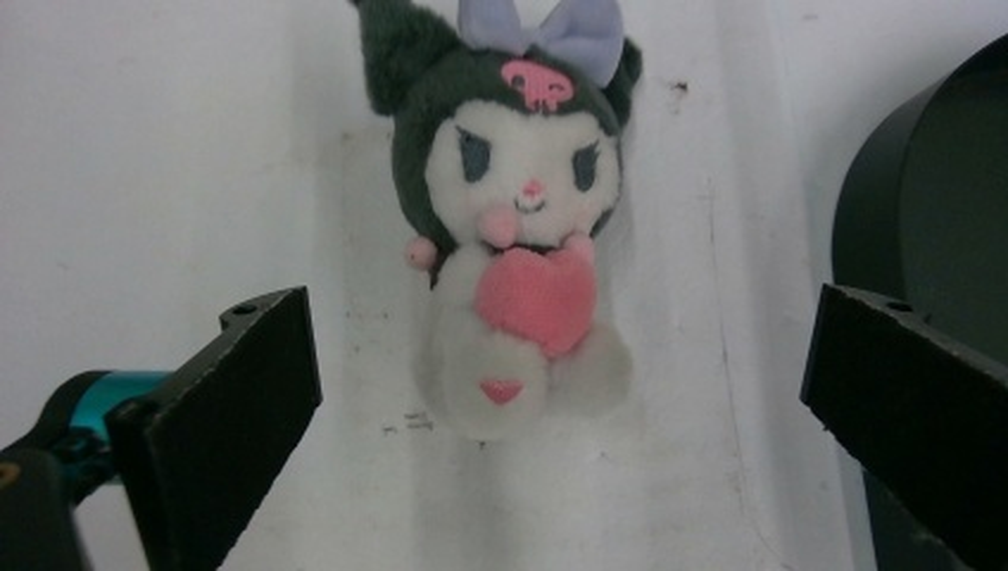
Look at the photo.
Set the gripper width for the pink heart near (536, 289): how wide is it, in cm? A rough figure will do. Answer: 3 centimetres.
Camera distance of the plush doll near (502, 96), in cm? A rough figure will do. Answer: 12 centimetres.
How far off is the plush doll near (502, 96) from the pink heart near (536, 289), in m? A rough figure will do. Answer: 0.05 metres.
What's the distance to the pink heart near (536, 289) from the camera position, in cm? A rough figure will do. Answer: 11 centimetres.
